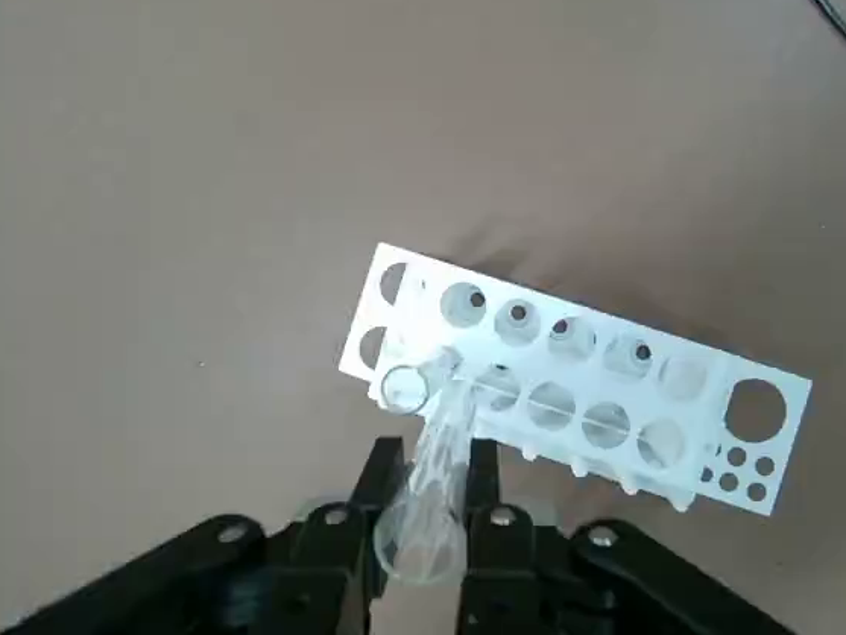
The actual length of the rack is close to twenty-two centimetres.
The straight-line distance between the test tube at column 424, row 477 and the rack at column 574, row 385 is seventeen centimetres.
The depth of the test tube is thirteen centimetres.
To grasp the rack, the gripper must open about eight centimetres.
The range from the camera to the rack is twenty-nine centimetres.
